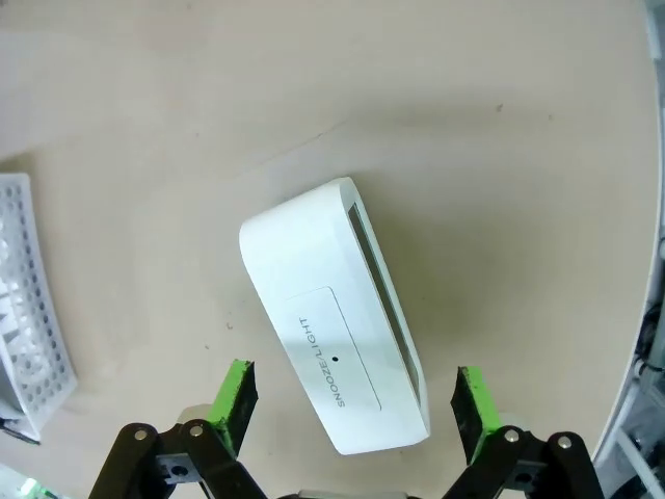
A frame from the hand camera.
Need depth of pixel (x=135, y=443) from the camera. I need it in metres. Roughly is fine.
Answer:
0.09 m.
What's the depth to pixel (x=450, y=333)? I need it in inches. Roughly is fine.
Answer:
8 in.
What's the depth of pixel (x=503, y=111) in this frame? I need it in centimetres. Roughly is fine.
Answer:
17 cm.
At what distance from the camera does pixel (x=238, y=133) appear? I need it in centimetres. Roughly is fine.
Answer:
20 cm.
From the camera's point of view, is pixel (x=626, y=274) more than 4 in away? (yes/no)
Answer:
Yes.
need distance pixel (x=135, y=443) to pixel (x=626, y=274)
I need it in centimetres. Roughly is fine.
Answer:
25 cm.
